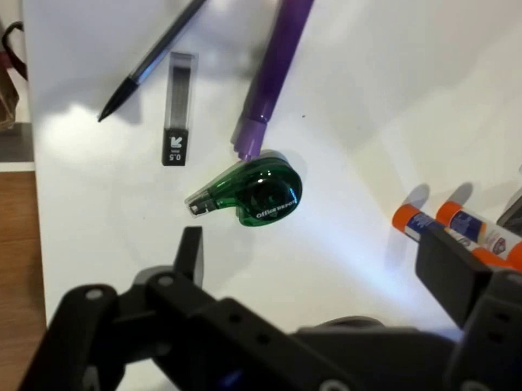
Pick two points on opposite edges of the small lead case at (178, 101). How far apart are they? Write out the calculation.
Real span ≈ 7.1 cm
Edges: (173, 166), (182, 53)
Span in the image = √((182 − 173)² + (166 − 53)²) = 113 px
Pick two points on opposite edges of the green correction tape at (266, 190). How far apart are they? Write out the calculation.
Real span ≈ 5.4 cm
Edges: (229, 167), (263, 225)
Span in the image = √((263 − 229)² + (225 − 167)²) = 67 px
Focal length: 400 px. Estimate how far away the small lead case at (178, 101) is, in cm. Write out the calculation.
Distance = focal length × real span / span in the image = 400 × 7.1 / 113 = 25.1 cm
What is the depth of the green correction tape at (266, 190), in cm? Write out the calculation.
Distance = focal length × real span / span in the image = 400 × 5.4 / 67 = 32.2 cm
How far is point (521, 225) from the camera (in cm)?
47.3
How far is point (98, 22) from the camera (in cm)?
21.5
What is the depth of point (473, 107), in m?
0.369
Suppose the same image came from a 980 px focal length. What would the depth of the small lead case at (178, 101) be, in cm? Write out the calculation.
Distance = focal length × real span / span in the image = 980 × 7.1 / 113 = 61.6 cm
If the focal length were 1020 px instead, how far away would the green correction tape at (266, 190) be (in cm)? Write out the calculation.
Distance = focal length × real span / span in the image = 1020 × 5.4 / 67 = 82.2 cm
